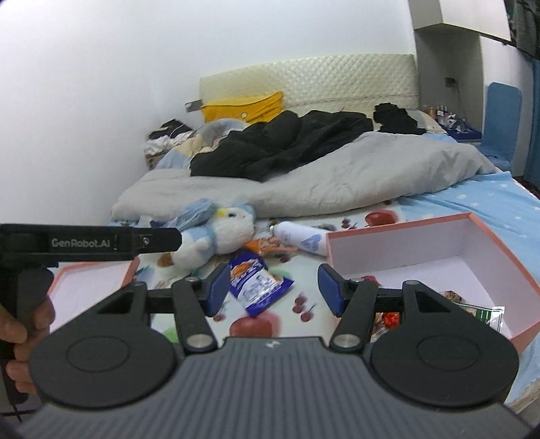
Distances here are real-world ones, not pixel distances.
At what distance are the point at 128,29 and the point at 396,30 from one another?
2198 mm

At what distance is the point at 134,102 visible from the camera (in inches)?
64.12

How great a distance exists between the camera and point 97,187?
127.8 cm

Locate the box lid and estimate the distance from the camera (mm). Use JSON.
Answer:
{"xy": [101, 274], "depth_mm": 606}

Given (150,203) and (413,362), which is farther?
(150,203)

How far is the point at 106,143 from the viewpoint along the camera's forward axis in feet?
4.43

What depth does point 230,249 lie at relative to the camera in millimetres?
596

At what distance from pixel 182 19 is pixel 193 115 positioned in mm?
937

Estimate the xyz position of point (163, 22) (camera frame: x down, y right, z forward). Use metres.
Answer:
(-1.684, -0.996, 1.627)

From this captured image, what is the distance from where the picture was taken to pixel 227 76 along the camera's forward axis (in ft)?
5.88

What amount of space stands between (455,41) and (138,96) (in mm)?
2643

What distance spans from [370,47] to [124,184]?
7.083 ft

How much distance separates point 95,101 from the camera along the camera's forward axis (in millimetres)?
1204

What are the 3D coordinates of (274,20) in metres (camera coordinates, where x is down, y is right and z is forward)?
(-1.521, 0.006, 1.598)

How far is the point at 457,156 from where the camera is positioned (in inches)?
26.97

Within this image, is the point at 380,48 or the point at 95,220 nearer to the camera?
the point at 95,220

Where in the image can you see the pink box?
[506, 290]

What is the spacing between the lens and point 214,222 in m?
0.60

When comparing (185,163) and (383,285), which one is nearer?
(383,285)
